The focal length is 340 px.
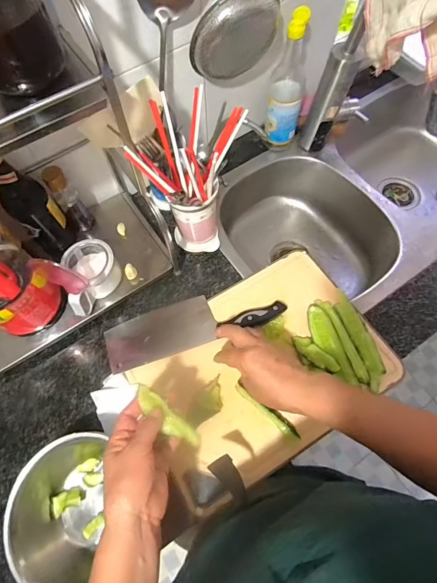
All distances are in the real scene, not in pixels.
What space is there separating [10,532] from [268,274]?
0.530 m

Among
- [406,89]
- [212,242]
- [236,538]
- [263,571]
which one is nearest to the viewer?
[263,571]

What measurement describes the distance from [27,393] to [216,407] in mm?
321

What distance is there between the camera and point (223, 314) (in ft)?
1.971

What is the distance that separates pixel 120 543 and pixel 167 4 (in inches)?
25.51

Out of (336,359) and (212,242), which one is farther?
(212,242)

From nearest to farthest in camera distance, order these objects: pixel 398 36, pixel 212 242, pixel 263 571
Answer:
pixel 263 571 → pixel 398 36 → pixel 212 242

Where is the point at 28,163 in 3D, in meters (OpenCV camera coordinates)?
(-0.304, -0.204, 0.512)

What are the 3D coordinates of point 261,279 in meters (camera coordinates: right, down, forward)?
(0.079, -0.023, 0.634)

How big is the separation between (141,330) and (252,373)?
252mm

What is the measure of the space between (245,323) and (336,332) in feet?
0.487

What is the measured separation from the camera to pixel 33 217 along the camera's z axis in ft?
1.732

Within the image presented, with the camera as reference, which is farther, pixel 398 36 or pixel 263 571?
pixel 398 36

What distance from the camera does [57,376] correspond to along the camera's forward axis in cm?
57.0

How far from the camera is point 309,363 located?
1.808 feet

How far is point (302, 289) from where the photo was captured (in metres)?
0.626

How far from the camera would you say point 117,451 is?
368 millimetres

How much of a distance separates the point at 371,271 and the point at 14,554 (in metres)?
0.757

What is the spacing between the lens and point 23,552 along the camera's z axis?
42.3cm

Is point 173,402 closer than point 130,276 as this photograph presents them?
Yes

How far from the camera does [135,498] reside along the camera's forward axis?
0.332 meters

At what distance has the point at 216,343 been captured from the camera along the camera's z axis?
1.892 ft

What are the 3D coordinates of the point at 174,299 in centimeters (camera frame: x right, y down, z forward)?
(-8.4, 1.4, 63.1)
